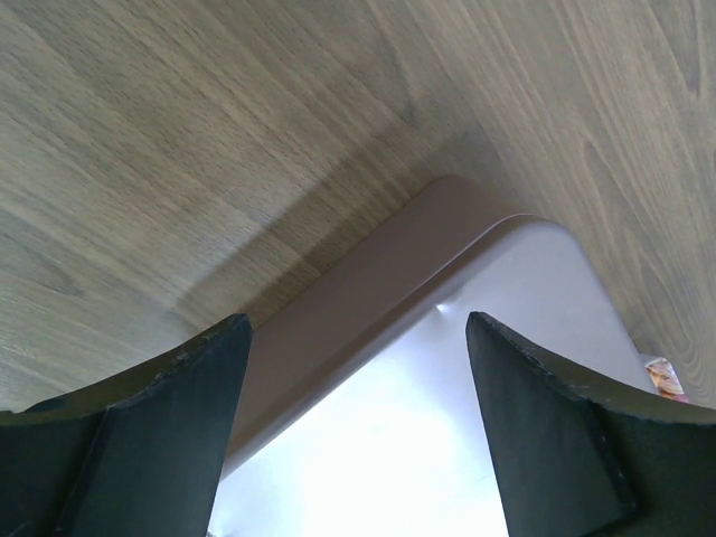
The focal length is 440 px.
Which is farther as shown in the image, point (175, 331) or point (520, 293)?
point (175, 331)

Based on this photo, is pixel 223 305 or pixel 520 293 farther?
pixel 223 305

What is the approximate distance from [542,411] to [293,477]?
108 mm

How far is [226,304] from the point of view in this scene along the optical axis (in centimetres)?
20.2

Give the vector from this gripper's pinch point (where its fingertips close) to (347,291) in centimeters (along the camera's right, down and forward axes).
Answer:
(-0.4, -0.9, 3.8)

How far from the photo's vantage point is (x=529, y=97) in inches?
8.33

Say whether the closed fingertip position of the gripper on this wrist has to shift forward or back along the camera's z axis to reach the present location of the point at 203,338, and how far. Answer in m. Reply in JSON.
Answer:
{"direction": "back", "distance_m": 0.031}

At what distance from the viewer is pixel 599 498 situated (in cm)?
6.8

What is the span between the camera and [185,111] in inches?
6.27

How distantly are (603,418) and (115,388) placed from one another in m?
0.09

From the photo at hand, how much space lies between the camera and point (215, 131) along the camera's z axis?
166 millimetres

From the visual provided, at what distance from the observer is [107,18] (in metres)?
0.14

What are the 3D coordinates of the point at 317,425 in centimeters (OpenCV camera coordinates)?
(-1.6, 5.5, 15.5)

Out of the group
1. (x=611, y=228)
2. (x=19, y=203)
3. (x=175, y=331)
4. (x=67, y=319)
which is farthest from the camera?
(x=611, y=228)

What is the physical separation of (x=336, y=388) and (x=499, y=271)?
0.232 feet

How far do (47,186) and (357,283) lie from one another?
120 millimetres

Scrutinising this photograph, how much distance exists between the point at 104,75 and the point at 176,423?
12.1 cm

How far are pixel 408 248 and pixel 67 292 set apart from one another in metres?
0.14

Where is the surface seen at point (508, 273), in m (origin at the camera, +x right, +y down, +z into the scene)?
(0.053, 0.001, 0.157)

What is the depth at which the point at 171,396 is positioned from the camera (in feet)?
0.30

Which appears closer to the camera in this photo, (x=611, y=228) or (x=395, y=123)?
(x=395, y=123)

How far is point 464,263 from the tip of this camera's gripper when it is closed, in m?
0.04

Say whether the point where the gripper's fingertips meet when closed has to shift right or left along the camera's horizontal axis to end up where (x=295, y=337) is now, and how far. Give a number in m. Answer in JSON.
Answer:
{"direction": "left", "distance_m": 0.026}

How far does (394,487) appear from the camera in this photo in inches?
7.18

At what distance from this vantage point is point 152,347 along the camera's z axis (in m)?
0.20

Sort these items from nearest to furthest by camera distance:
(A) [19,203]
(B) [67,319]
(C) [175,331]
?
(A) [19,203]
(B) [67,319]
(C) [175,331]

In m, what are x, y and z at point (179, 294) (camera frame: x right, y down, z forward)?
(-0.080, 0.010, 0.191)
